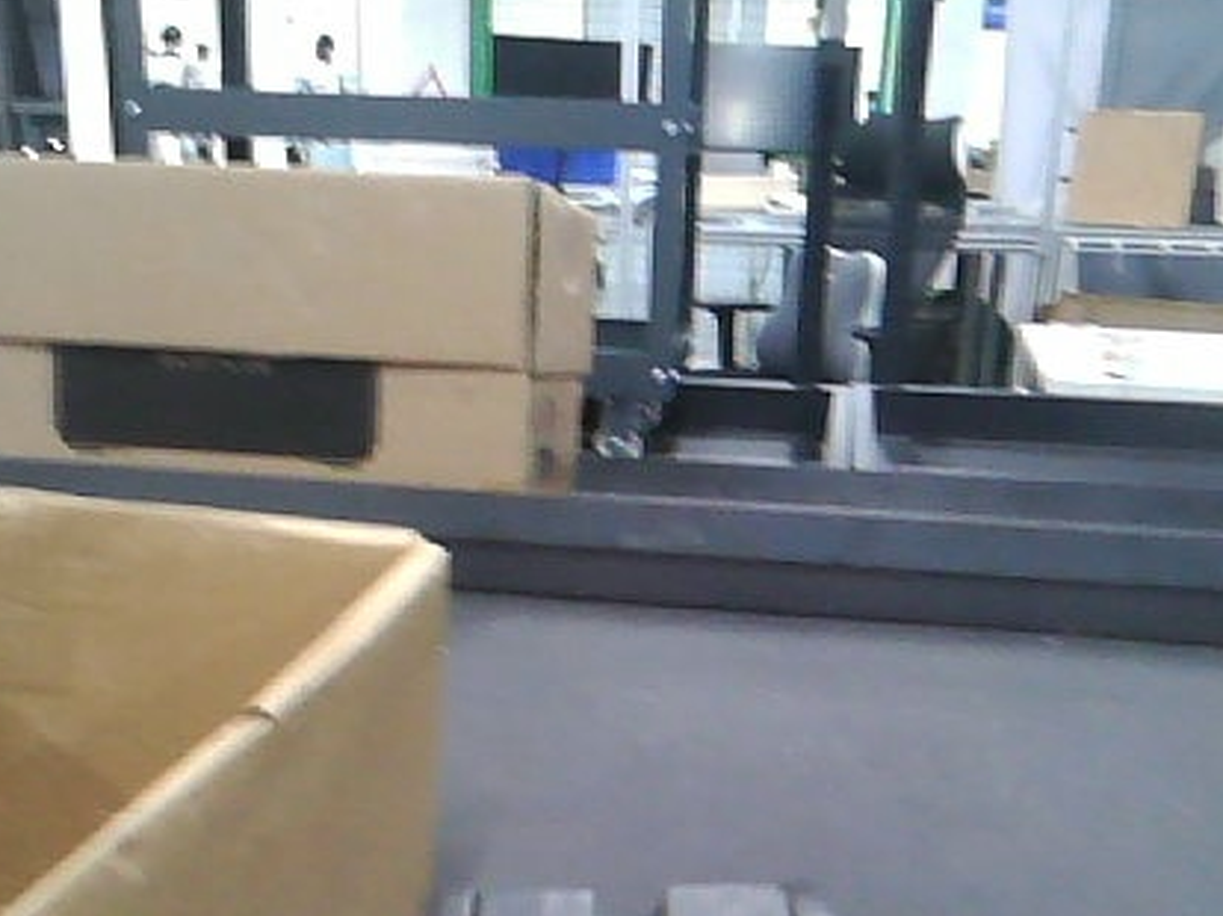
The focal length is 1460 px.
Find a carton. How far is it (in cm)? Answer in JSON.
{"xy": [243, 320], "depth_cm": 104.7}
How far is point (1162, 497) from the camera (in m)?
1.216
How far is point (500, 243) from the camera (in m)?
1.017
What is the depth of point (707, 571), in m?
1.021
